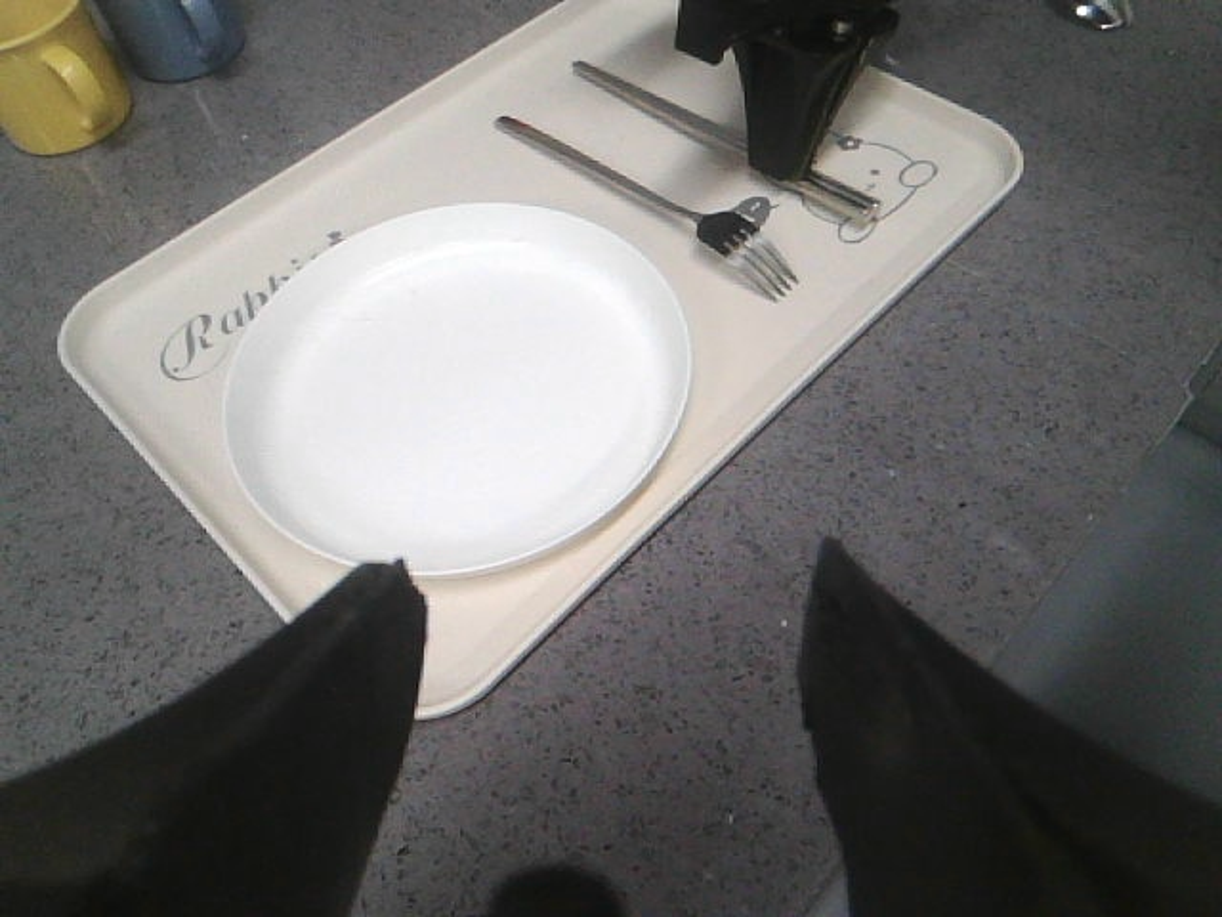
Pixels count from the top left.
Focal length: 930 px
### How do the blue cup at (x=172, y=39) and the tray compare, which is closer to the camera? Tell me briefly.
The tray is closest.

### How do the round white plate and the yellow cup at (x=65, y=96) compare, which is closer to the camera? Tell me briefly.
The round white plate is closest.

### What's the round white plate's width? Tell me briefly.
Around 7.2 inches across.

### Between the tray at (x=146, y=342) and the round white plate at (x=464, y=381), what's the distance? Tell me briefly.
The distance is about 5.8 inches.

